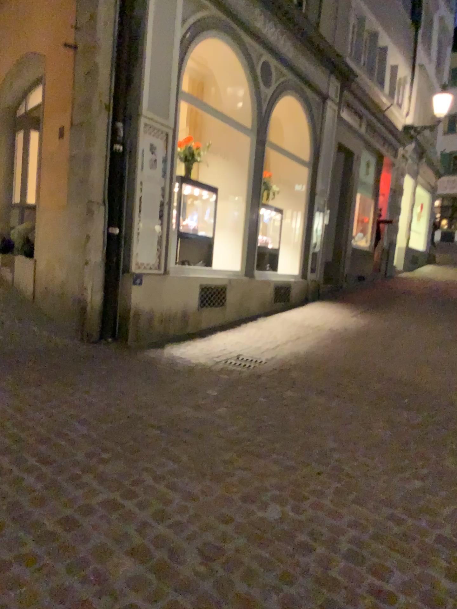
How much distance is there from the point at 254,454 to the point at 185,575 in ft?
3.48

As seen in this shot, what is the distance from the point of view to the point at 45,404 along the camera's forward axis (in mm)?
3199

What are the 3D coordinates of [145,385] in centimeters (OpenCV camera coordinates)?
(-63, 67, 383)

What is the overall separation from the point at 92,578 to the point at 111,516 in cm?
37

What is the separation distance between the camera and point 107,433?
288cm

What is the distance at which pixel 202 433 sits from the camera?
3.03 meters

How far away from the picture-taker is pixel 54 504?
2127mm

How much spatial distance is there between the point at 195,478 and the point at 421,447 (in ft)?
5.11

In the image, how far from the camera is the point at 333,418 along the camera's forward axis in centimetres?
349

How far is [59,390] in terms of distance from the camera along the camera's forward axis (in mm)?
3492

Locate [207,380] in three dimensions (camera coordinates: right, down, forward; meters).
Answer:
(-0.17, 0.68, 4.13)

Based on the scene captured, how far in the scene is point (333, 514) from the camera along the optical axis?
7.62 feet

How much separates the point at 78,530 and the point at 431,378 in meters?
3.75

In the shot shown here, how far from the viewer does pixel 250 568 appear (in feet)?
6.20

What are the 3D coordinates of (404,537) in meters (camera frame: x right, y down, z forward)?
(0.78, 1.06, 2.22)

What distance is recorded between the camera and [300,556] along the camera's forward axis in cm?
199

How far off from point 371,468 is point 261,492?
2.46 ft
